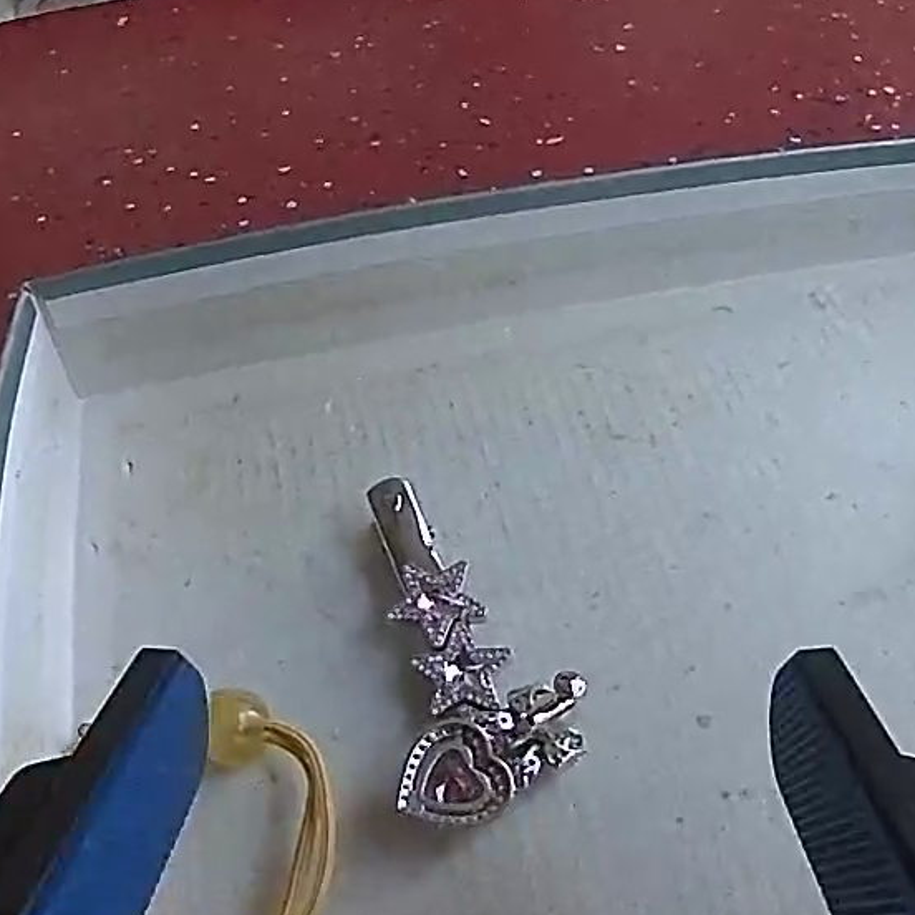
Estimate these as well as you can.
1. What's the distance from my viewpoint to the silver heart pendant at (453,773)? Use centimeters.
The camera is 15.6 cm from the silver heart pendant at (453,773).
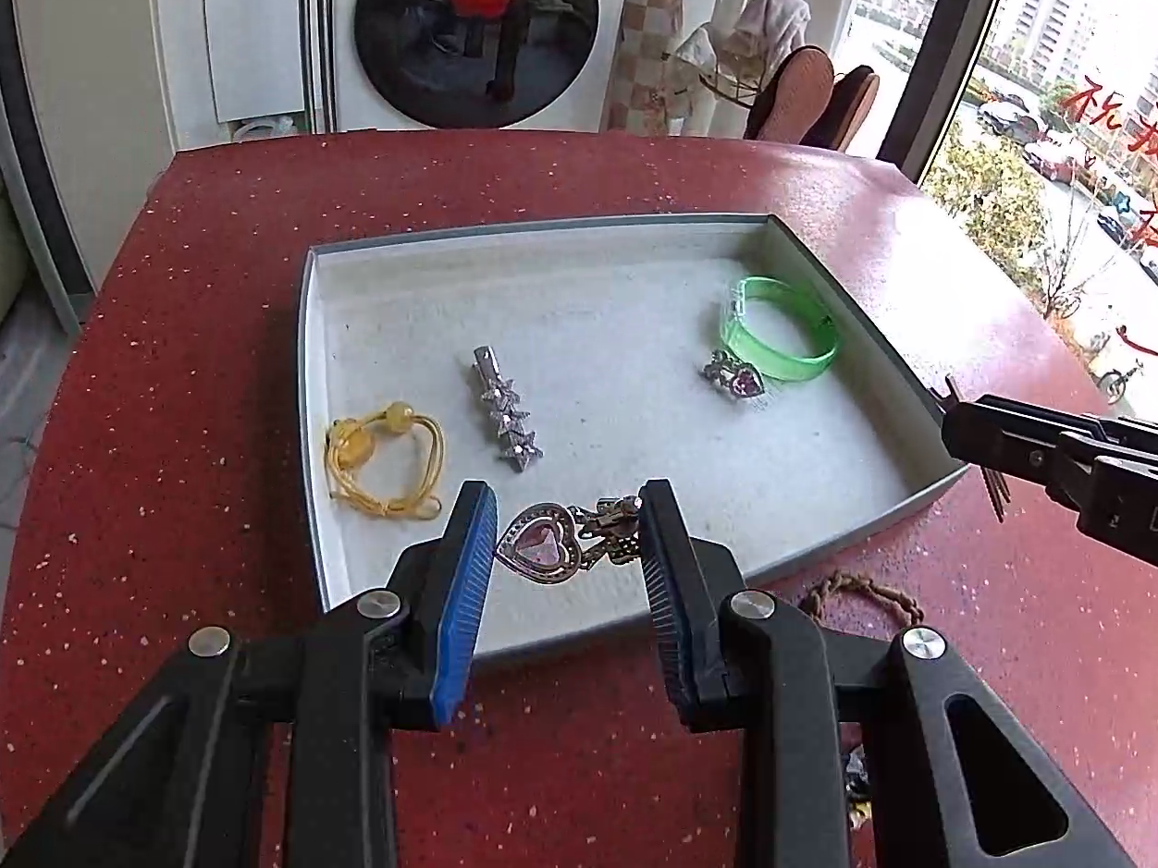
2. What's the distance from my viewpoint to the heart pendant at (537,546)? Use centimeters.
The camera is 12.8 cm from the heart pendant at (537,546).
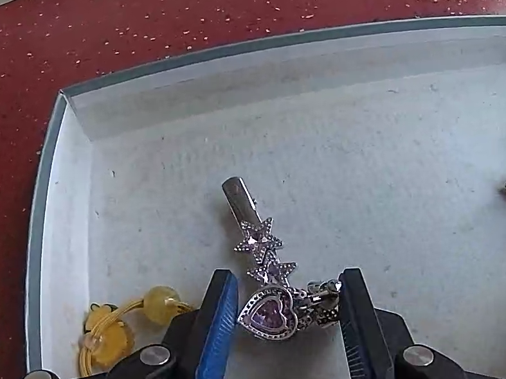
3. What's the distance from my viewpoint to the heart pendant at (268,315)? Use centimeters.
The camera is 12.4 cm from the heart pendant at (268,315).
